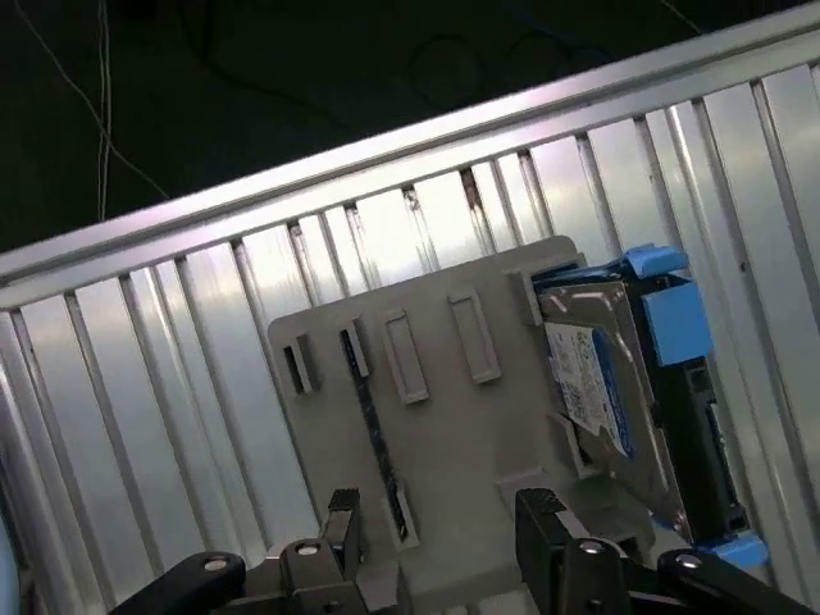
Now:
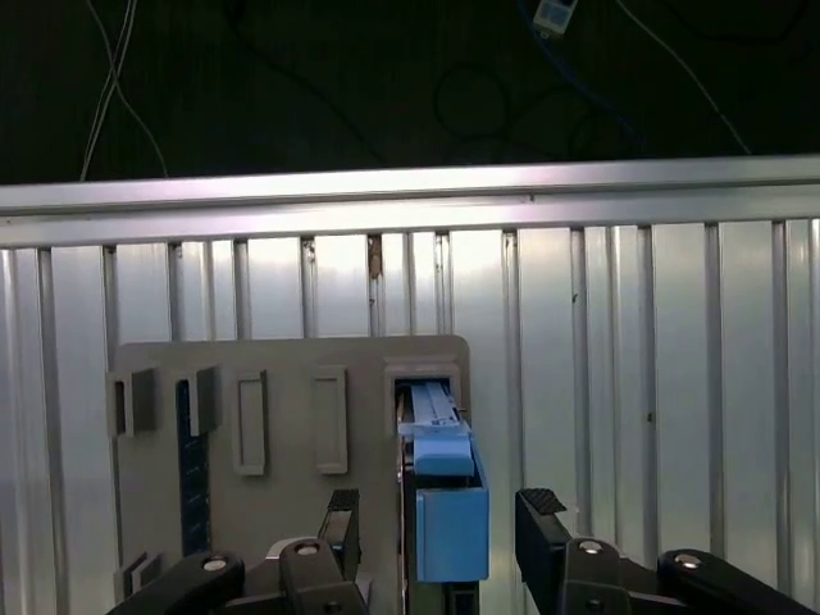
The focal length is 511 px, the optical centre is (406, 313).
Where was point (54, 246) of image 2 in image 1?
[187, 253]
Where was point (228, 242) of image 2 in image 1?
[340, 210]
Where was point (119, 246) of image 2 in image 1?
[245, 238]
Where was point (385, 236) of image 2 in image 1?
[474, 167]
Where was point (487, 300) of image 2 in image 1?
[577, 200]
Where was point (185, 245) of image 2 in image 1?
[302, 222]
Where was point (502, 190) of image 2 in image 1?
[562, 102]
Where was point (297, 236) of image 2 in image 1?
[399, 188]
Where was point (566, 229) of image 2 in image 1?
[630, 121]
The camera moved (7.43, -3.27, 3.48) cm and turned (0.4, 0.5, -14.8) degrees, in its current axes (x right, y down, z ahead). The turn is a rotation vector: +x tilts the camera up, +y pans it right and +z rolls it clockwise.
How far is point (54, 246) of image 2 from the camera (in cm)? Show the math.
Match in image 1: (187, 253)
Lens distortion: small
Corrected for the turn = (187, 253) rotated by (-0.4, -0.5, 14.8) degrees = (204, 202)
Disparity in x = 204 - 54 = 150 px
Pixels from centre = 204 - 406 = -202 px
Depth = (focal length * move right - pixels from centre * move ahead) / disparity = (511 * 7.43 - (-202) * 3.48) / 150 = (3796.73 - (-702.96)) / 150 = 4499.69 / 150 = 30.0 cm
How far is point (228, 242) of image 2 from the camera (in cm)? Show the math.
Match in image 1: (340, 210)
Lens distortion: small
Corrected for the turn = (340, 210) rotated by (-0.4, -0.5, 14.8) degrees = (364, 200)
Disparity in x = 364 - 228 = 136 px
Pixels from centre = 364 - 406 = -42 px
Depth = (focal length * move right - pixels from centre * move ahead) / disparity = (511 * 7.43 - (-42) * 3.48) / 136 = (3796.73 - (-146.16)) / 136 = 3942.89 / 136 = 29.0 cm
